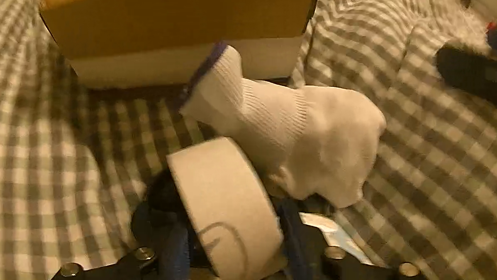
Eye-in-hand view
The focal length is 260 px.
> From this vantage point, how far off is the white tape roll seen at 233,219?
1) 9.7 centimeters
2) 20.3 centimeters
1
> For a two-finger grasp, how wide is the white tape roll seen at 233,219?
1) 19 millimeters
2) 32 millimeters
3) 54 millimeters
2
